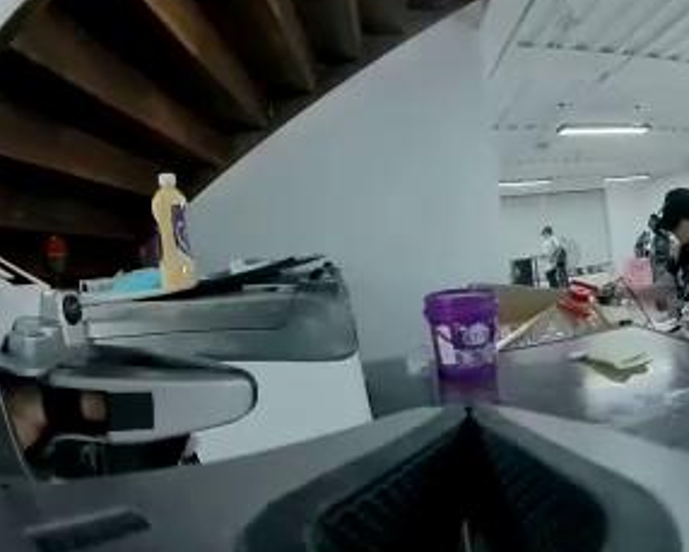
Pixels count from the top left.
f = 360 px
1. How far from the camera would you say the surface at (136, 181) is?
About 1.51 m from the camera.
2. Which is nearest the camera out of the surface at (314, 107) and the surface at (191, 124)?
the surface at (191, 124)
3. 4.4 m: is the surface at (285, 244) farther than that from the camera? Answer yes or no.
no
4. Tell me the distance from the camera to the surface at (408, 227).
It's about 1.74 m away.
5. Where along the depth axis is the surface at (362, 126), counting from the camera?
1.70 m, roughly.
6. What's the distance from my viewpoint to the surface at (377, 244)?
Approximately 1.76 m.
